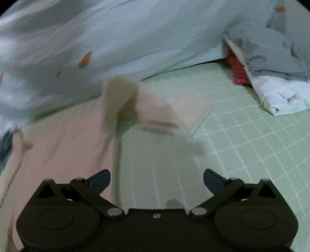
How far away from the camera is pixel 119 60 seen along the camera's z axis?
1.279 ft

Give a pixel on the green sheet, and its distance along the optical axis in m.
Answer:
[242, 155], 0.218 m

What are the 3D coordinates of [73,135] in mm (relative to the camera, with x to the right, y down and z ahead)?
(-235, 0, 348)

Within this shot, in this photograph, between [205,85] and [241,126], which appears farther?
[205,85]

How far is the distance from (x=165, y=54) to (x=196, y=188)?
394 millimetres

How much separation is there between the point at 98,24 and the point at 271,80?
18.45 inches

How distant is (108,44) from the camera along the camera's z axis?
33.3 centimetres

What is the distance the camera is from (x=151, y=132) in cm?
29.7

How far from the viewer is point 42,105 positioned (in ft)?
1.56

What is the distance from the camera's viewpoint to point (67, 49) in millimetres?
309

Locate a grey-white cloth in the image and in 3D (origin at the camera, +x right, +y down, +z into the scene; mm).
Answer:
(275, 77), at (293, -144, 254)

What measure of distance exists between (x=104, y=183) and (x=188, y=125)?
0.22m

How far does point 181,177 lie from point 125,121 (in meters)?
0.20

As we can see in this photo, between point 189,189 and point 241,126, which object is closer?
point 189,189

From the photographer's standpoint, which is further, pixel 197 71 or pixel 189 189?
pixel 197 71

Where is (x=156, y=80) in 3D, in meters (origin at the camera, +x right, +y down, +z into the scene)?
(-0.008, -0.180, 0.460)

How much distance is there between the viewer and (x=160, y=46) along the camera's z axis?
1.238 ft

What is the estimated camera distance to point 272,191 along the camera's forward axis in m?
0.06

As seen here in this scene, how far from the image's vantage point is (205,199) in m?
0.18
